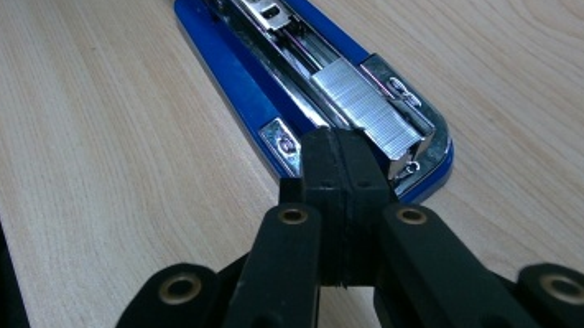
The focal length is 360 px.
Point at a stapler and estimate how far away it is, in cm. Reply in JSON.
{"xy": [303, 81], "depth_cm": 11.7}
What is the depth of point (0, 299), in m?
0.19
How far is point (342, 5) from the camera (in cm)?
16.6
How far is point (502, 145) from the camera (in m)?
0.13
